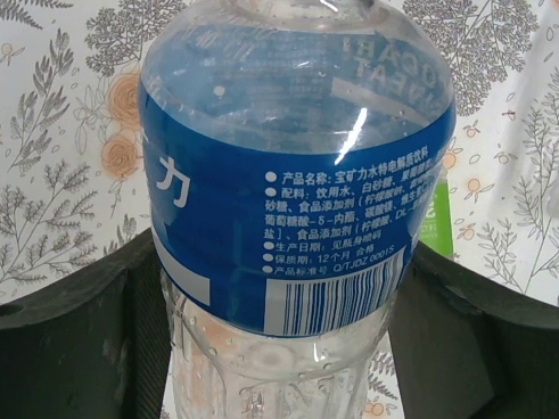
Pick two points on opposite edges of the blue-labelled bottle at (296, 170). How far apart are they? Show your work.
Actual span ≈ 5.3 cm
Endpoints: (147, 170), (438, 170)
Span in pixels = 438 - 147 = 291 px
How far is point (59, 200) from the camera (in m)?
0.326
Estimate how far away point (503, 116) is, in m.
0.302
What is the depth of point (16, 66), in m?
0.325
